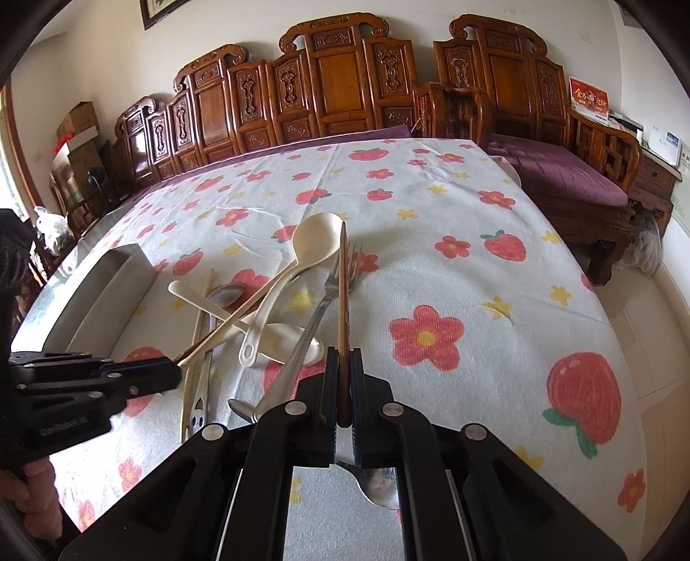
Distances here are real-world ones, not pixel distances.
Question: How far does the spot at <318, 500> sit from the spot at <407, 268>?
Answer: 19.7 cm

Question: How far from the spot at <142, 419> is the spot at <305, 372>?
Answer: 15.9 cm

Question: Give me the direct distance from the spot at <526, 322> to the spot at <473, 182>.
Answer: 25.9 cm

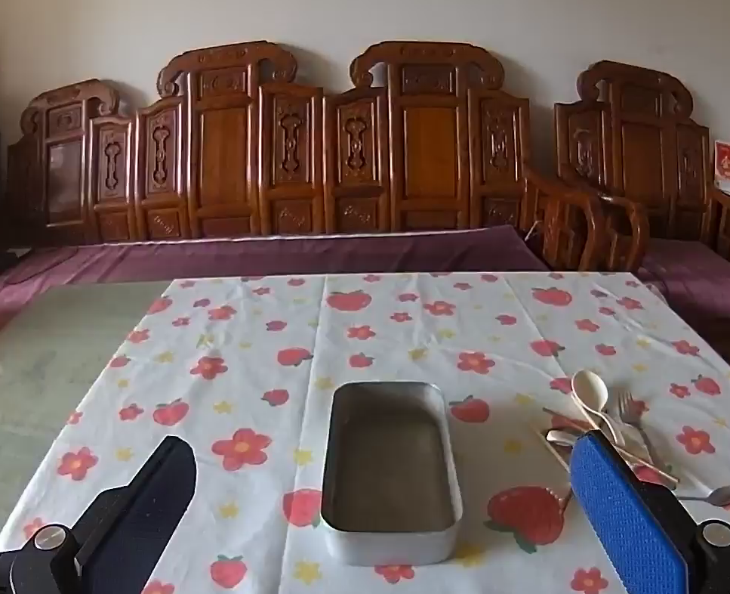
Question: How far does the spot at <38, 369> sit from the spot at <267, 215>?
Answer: 102.1 cm

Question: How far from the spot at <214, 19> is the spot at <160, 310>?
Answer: 117.7 cm

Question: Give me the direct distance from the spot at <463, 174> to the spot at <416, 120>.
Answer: 24.2 cm

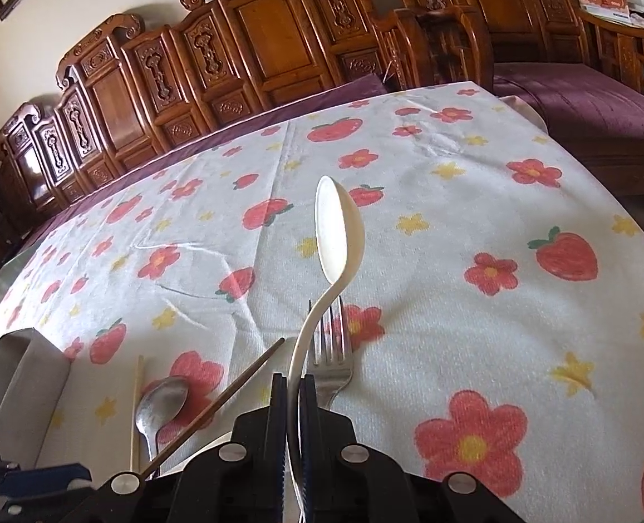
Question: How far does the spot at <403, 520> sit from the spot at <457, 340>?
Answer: 13.6 cm

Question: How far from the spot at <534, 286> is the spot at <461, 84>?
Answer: 45.0 cm

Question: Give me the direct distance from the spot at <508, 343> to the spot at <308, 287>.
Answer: 13.8 cm

